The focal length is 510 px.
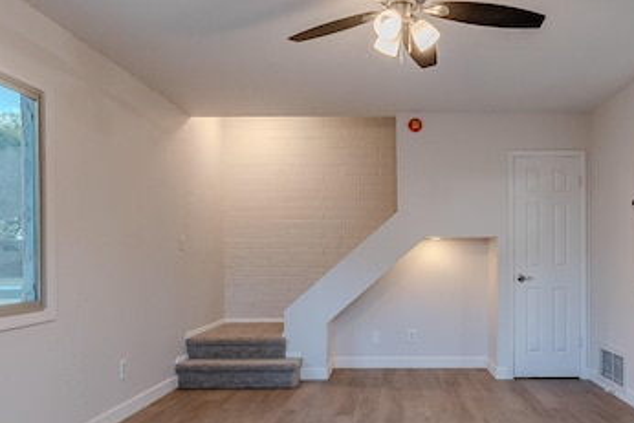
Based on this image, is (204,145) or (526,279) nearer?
(526,279)

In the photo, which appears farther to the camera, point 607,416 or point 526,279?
point 526,279

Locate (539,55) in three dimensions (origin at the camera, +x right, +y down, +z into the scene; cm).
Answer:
(151, -105, 329)

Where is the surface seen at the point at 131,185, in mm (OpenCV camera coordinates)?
(-1353, -176, 4108)

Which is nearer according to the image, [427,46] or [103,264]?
[427,46]

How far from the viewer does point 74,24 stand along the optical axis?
11.0ft

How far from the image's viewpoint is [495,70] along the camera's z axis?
3593mm

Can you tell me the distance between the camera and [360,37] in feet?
10.3

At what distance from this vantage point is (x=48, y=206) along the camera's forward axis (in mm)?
3220

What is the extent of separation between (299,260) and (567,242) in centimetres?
283

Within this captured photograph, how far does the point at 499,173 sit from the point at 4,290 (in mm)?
3887

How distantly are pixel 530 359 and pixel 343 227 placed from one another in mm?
2395

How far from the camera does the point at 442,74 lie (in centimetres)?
373

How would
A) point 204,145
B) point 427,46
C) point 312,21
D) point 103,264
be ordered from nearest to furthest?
point 427,46 → point 312,21 → point 103,264 → point 204,145

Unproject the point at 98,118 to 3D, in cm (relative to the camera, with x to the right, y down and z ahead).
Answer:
(-143, -61, 375)

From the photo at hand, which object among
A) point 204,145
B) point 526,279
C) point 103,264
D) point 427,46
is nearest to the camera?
point 427,46

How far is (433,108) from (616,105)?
158 cm

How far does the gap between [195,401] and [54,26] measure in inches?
112

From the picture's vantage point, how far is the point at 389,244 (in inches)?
187

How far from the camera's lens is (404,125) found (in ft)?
15.9

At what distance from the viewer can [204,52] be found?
3.57 metres

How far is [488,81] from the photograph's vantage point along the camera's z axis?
3.84m

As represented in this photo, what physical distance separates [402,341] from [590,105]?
294 cm
